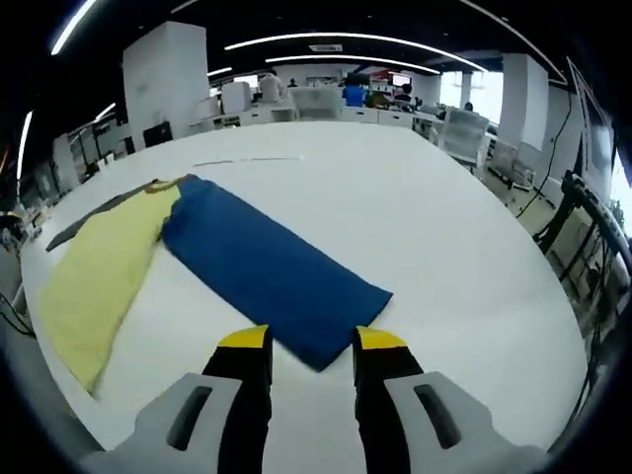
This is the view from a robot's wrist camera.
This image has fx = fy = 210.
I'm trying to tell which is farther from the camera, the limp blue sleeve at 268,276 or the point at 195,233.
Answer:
point at 195,233
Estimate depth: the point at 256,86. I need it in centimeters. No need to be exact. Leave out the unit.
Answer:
402
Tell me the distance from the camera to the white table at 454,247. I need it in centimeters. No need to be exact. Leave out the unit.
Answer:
20
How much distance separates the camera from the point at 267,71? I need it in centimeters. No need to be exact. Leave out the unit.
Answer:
502
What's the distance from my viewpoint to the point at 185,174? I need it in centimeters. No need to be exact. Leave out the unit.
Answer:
43
